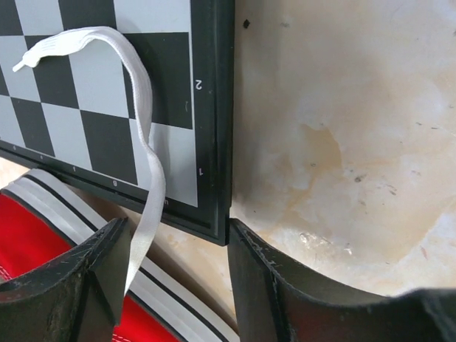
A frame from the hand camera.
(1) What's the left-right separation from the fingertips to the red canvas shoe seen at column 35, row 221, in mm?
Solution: Something like 87 mm left.
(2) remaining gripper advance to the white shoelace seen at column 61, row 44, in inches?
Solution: Close to 2.3 in.
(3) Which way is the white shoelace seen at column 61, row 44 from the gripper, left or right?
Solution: Confirmed: left.
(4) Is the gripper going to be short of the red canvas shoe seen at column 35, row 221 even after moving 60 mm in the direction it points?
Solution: No.
